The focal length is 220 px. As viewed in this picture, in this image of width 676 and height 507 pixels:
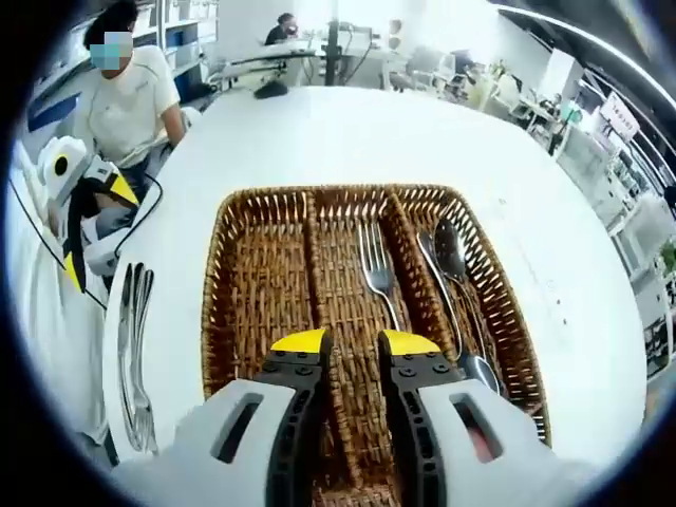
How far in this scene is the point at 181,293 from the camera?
173 millimetres

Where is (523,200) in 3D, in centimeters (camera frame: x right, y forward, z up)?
(33.8, 33.7, 7.4)

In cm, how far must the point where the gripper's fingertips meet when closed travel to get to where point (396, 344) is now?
4.3

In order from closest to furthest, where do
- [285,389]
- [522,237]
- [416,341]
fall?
[285,389], [416,341], [522,237]

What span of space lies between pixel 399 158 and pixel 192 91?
121.46 inches

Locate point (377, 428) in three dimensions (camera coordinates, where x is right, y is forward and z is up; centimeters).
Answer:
(2.1, 12.3, -14.5)

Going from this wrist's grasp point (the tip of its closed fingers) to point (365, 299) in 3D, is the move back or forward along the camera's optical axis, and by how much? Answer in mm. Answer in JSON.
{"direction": "forward", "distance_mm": 63}

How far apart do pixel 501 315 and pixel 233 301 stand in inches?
9.68

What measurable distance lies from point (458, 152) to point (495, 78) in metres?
3.46

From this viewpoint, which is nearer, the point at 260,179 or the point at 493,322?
the point at 493,322

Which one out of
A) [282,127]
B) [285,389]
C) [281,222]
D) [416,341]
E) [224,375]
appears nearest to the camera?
[285,389]

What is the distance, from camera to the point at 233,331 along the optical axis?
158 millimetres

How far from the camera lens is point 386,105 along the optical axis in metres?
0.50

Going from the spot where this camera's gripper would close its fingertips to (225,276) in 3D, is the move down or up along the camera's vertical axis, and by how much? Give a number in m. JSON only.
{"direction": "up", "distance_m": 0.022}

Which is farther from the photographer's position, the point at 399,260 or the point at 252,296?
the point at 399,260

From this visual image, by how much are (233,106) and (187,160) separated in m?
0.25

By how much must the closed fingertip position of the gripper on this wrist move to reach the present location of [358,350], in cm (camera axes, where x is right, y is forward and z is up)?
(-0.5, 3.6, -3.5)

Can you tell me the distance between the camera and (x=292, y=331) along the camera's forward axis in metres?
0.17

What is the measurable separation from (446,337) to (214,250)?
18.6 centimetres

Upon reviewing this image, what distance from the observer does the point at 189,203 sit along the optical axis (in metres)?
0.24

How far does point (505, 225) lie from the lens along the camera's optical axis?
28.2 centimetres

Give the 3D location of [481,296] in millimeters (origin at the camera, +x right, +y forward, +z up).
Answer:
(134, 196, -60)

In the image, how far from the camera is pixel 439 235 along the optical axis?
22.1 centimetres

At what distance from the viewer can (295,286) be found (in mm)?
192

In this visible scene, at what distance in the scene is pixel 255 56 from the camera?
0.47m

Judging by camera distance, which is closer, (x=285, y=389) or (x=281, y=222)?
(x=285, y=389)

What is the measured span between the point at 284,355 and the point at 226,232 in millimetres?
142
